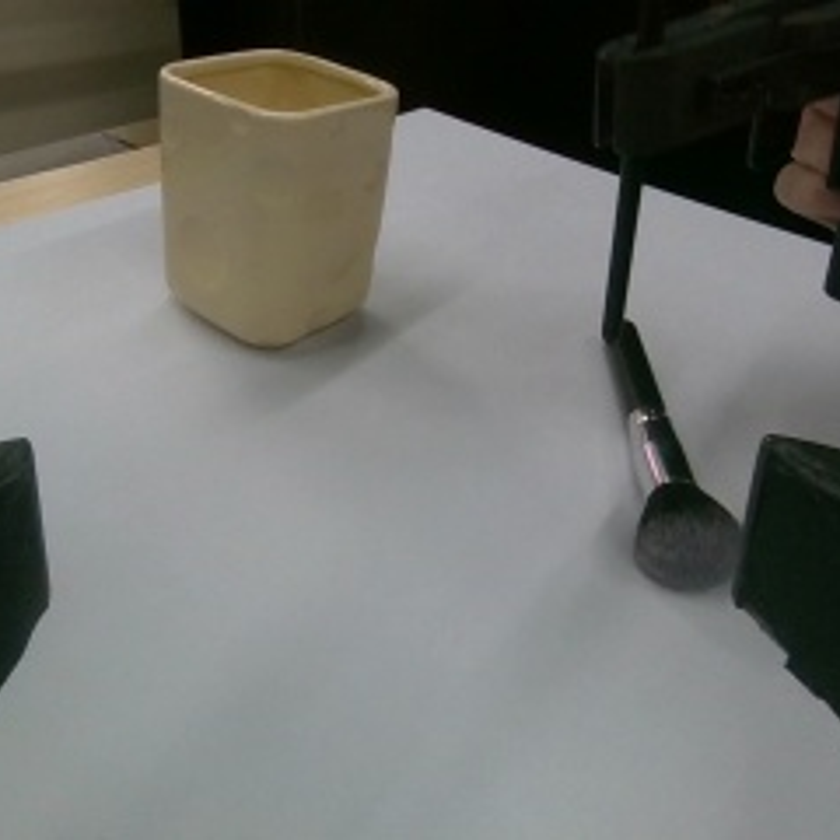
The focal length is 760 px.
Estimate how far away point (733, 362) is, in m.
0.38
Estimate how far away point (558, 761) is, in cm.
21.0
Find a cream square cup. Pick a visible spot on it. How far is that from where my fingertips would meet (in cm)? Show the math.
Where the fingertips would meet: pixel (377, 471), depth ~ 11.4 cm
Cream square cup: pixel (278, 120), depth ~ 27.9 cm
Forward = object depth - fingertip depth = 27.9 - 11.4 = 16.5 cm
Right of the fingertips ~ -2.2 cm
Down from the fingertips ~ -11.8 cm
Total distance = sqrt(forward**2 + right**2 + down**2) = sqrt(16.5**2 + (-2.2)**2 + (-11.8)**2) = 20.4 cm
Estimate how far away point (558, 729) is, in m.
0.22
